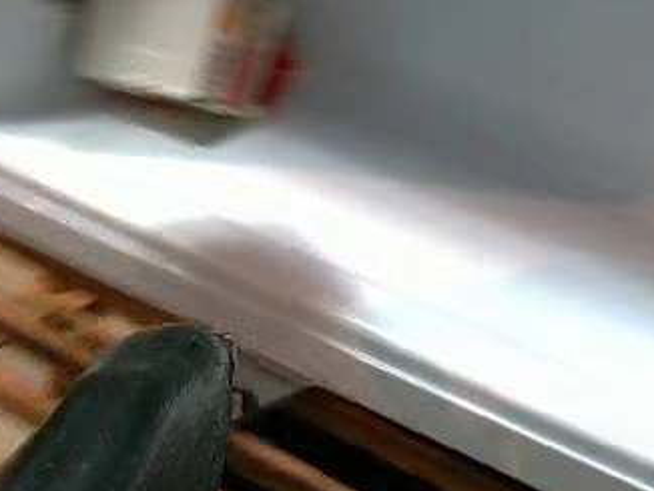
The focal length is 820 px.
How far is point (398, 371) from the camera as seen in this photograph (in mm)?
303

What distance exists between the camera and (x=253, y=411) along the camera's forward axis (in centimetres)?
32.6

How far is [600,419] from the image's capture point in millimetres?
278

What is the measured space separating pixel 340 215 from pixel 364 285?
5.4cm

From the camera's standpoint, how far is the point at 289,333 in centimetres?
32.2

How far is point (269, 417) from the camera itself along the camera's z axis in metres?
0.330

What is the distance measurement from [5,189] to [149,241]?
2.94 inches

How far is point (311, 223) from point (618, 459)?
0.169m

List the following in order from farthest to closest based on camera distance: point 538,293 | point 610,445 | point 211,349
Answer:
point 538,293 > point 610,445 > point 211,349

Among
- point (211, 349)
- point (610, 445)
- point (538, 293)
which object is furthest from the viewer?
point (538, 293)

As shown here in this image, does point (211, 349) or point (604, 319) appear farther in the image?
point (604, 319)

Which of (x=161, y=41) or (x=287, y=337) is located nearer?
(x=287, y=337)

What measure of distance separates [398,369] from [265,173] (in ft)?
0.451

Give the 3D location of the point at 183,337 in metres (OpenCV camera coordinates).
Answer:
(-0.015, 0.010, 0.090)

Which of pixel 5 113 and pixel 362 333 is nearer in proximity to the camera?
pixel 362 333

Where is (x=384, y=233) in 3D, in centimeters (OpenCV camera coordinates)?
(2.6, -0.5, 37.0)

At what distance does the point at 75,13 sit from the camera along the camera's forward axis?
0.422 metres

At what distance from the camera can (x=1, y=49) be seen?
1.313 feet

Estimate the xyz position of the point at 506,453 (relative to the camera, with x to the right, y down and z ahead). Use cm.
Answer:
(6.6, 7.6, 28.9)

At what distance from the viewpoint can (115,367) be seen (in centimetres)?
8.0

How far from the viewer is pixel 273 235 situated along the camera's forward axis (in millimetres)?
358

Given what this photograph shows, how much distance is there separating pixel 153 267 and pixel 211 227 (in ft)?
0.098

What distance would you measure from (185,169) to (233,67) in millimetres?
65
